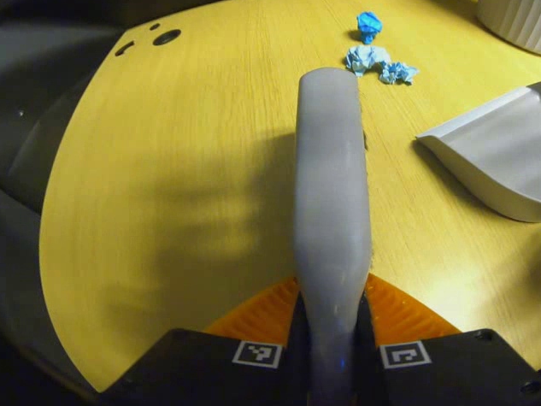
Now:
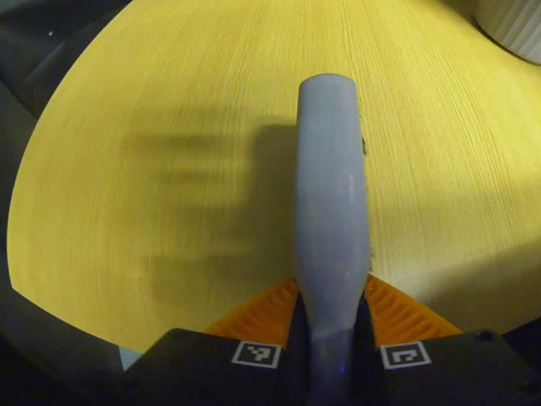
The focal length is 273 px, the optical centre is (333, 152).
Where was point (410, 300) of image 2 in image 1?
on the gripper
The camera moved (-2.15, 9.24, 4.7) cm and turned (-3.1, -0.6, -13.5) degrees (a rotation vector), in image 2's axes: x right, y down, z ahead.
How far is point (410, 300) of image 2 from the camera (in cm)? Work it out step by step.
In image 1: it moves with the camera, so can't triangulate
Estimated depth ≈ 10.5 cm
